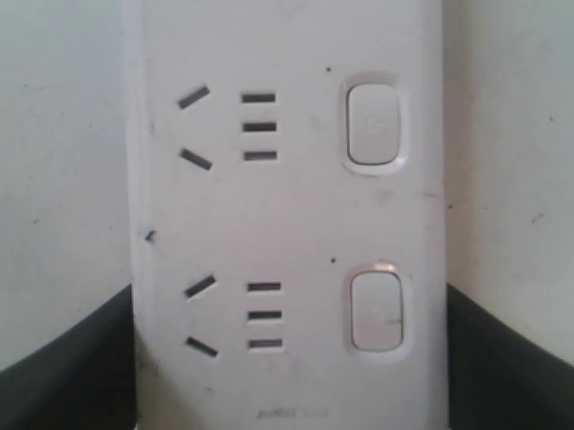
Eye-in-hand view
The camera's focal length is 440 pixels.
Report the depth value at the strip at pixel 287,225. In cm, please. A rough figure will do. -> roughly 9 cm
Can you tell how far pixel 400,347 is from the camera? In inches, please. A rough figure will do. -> roughly 4 in
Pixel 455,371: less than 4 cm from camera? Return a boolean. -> false
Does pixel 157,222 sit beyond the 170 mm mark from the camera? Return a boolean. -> false
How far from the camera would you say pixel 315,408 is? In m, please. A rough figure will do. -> roughly 0.06 m
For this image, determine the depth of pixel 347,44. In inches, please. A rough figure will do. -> roughly 4 in
